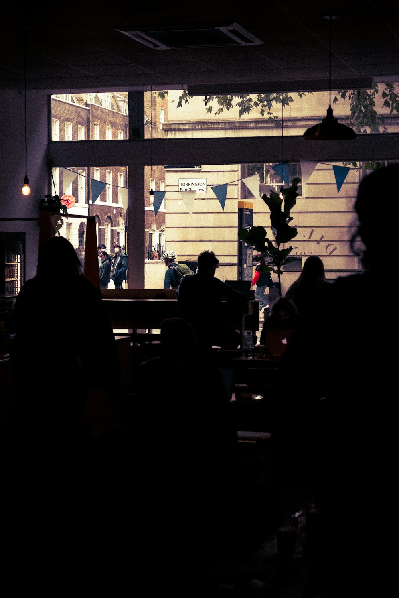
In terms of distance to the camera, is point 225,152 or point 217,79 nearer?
point 217,79

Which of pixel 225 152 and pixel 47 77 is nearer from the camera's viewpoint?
pixel 47 77

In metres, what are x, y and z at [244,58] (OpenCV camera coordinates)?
(0.43, -2.31, 7.34)

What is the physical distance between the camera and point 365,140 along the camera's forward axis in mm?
9914

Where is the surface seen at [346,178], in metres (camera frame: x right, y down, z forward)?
(1.95, -1.60, 10.14)

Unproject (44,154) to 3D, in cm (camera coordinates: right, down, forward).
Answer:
(-222, -208, 1099)

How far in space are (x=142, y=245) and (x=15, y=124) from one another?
93.1 inches

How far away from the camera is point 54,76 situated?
8266 millimetres

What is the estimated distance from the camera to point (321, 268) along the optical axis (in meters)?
5.69

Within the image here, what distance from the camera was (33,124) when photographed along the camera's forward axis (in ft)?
34.8

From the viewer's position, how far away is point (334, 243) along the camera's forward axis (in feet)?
33.3

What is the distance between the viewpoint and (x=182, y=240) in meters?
10.8

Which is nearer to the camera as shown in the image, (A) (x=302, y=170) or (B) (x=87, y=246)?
(B) (x=87, y=246)

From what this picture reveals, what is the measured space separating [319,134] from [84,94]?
5542 mm

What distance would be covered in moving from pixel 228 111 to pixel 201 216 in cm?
147

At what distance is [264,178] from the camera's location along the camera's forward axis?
1041 cm

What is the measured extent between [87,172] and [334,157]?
3.50m

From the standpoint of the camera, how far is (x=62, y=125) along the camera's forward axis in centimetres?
1105

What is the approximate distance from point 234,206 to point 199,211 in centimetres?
50

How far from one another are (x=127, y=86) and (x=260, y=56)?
226 centimetres

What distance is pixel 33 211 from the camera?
10641 mm
